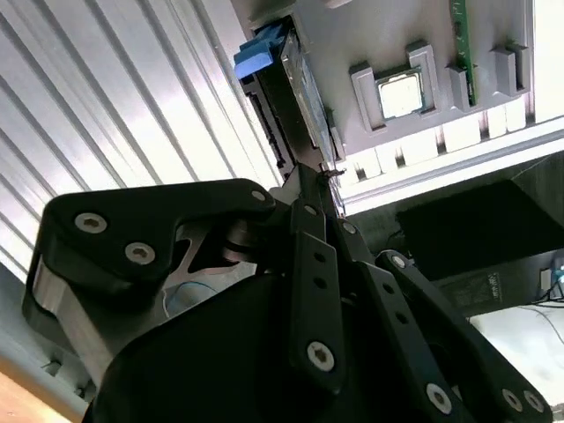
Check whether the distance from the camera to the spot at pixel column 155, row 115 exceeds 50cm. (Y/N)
N
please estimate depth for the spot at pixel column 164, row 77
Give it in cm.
30.8cm
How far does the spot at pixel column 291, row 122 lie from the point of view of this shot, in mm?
167mm
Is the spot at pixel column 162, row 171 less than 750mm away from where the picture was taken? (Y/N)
Y
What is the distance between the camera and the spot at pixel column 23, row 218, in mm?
398mm
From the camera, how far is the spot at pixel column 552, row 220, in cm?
99.0cm
